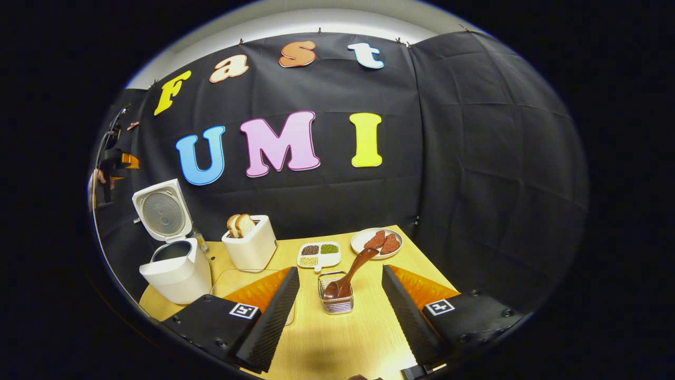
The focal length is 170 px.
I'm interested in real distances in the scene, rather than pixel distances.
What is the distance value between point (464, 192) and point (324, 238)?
74.8cm

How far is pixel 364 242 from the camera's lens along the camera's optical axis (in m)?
0.645

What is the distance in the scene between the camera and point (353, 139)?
770 millimetres

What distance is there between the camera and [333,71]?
0.653 metres

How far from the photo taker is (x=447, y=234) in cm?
79.7

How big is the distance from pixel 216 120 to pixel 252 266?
769mm

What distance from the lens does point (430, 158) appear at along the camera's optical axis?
0.844 meters

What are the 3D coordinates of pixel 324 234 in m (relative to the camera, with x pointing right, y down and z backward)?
(-0.074, 0.241, -0.869)

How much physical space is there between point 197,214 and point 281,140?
0.647 m

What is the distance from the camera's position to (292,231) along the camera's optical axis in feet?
2.727

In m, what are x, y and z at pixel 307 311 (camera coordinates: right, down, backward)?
(-0.078, 0.338, -0.329)

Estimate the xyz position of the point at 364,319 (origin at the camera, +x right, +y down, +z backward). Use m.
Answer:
(0.061, 0.336, -0.291)

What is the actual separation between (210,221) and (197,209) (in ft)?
0.357

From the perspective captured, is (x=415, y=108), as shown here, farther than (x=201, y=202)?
Yes

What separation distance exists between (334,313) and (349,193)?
0.624m

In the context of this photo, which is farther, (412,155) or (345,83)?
(412,155)

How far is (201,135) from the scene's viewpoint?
0.585 metres

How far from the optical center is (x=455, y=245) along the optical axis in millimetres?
747

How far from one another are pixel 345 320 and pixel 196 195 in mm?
904

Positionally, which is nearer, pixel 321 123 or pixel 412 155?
pixel 321 123

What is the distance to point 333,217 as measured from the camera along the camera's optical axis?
0.853 m
